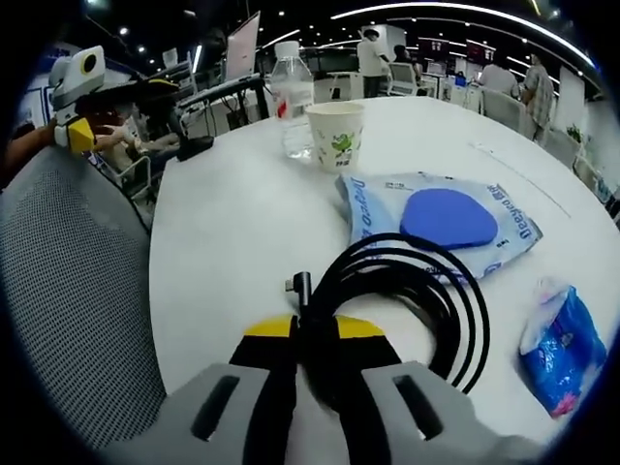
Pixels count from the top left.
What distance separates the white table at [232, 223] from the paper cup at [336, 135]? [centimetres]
Approximately 14.8 cm.
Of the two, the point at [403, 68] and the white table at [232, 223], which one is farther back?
The point at [403, 68] is deeper.
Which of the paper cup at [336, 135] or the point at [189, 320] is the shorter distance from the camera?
The closer one is the point at [189, 320].
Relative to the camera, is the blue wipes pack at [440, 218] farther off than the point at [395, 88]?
No
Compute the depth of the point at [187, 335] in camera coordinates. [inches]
4.7 in, roughly.
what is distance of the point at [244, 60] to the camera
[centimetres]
Somewhere near 49.7 cm.
